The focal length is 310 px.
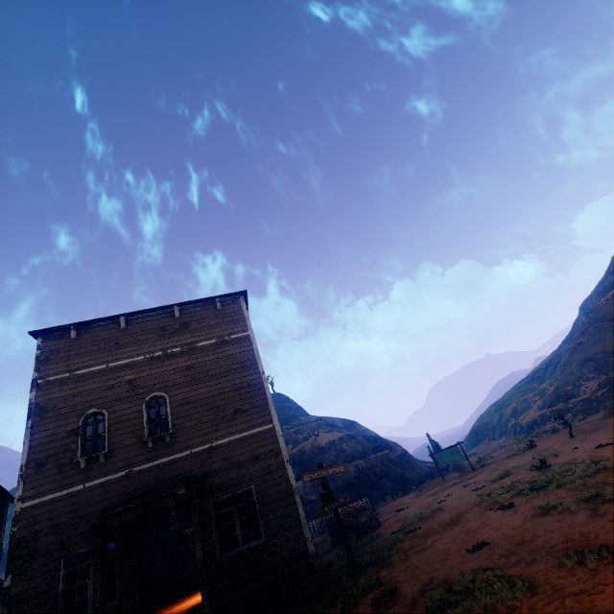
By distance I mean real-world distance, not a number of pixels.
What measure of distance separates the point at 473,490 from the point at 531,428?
27408 millimetres

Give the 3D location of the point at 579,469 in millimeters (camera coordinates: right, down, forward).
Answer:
(10259, 6112, 11539)

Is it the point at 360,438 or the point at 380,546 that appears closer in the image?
the point at 380,546

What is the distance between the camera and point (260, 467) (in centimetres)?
1041

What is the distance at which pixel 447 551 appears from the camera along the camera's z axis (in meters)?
8.66

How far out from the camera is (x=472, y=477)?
21.1 m

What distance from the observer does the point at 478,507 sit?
1197 cm

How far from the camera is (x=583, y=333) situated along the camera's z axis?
37531 millimetres

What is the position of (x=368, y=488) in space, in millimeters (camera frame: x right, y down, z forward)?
(5197, 15267, 25781)

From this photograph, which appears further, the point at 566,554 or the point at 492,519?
the point at 492,519

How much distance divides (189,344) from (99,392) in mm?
3463

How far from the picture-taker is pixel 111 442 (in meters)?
10.3

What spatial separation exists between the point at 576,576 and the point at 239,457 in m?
8.72

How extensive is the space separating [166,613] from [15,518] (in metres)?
5.46

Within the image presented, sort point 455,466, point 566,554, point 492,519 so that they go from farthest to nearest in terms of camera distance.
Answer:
point 455,466, point 492,519, point 566,554

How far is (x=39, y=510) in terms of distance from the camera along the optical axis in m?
9.09

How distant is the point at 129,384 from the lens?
11484 mm

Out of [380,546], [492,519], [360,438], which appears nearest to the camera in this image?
[492,519]

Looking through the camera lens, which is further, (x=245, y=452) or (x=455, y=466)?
(x=455, y=466)

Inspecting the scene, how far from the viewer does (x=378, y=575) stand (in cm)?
862

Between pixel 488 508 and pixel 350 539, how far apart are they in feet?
22.7

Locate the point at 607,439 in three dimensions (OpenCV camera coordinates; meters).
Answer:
(14.59, 6.44, 14.89)

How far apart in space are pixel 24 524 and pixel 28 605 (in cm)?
197
